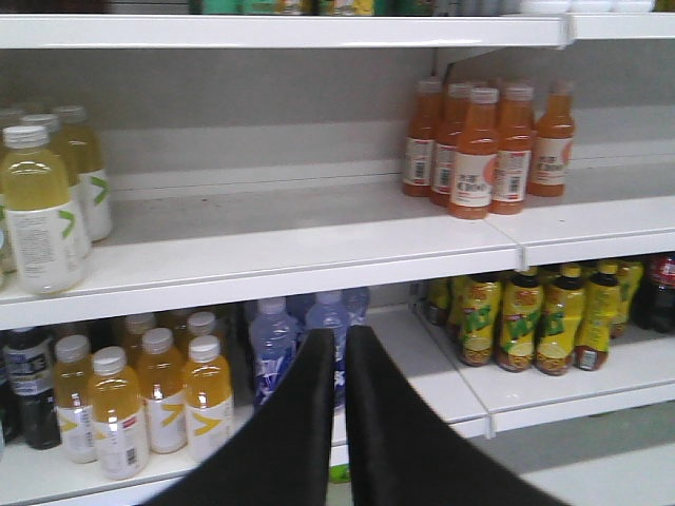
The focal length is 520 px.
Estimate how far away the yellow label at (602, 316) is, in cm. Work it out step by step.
True size ≈ 4.8 cm
Edge pixels: (584, 313), (612, 318)
Apparent size = √((612 − 584)² + (318 − 313)²) = 28 px
Distance = focal length × true size ÷ apparent size = 520 × 4.8 ÷ 28 = 89.1 cm
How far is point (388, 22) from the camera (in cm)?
58.4
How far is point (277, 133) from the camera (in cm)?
91.4
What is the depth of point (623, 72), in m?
1.012
